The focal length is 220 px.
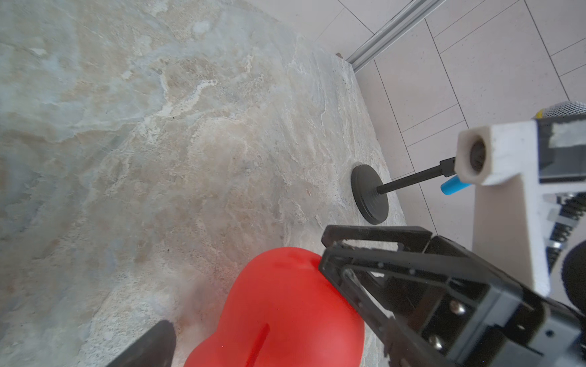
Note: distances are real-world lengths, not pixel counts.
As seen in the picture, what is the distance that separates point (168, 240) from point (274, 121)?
0.197 meters

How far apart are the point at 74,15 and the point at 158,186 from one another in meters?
0.143

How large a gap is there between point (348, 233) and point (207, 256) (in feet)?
0.395

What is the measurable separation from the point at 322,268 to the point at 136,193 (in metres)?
0.149

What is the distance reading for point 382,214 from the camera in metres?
0.430

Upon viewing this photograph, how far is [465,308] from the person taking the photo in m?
0.106

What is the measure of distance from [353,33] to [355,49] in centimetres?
5.2

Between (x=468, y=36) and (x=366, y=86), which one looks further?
(x=366, y=86)

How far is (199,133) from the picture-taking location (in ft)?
0.731

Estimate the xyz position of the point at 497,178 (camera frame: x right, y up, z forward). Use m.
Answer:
(0.103, 0.002, 0.118)

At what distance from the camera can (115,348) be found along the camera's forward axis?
0.428ft

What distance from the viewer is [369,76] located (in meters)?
0.620

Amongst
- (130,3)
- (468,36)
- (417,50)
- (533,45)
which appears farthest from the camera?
(417,50)

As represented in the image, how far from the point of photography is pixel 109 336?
0.130m

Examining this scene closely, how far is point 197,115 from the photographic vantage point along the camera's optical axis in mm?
228

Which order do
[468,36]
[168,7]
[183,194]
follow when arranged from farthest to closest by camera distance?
[468,36], [168,7], [183,194]

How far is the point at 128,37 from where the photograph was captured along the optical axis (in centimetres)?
20.3

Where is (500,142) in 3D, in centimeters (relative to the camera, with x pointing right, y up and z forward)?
(10.1, 1.8, 11.5)

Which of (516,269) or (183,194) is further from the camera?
(183,194)

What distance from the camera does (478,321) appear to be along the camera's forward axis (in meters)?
0.102

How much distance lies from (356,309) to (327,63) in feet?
1.589

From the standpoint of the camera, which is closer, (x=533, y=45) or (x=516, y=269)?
(x=516, y=269)

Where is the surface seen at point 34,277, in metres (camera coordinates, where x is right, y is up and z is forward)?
(-0.148, -0.050, 0.118)
